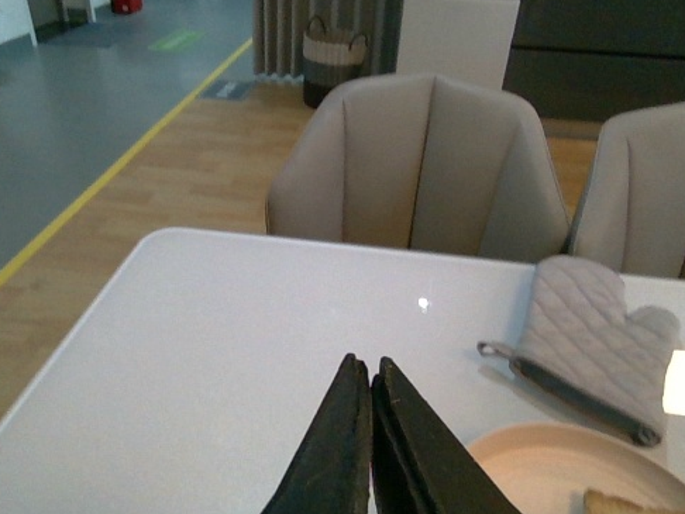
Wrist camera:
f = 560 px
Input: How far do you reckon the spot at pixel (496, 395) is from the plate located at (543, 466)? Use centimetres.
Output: 9.2 centimetres
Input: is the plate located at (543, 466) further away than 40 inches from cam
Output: No
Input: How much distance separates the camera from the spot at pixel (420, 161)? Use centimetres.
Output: 86.8 centimetres
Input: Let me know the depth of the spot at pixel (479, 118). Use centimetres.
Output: 83.1 centimetres
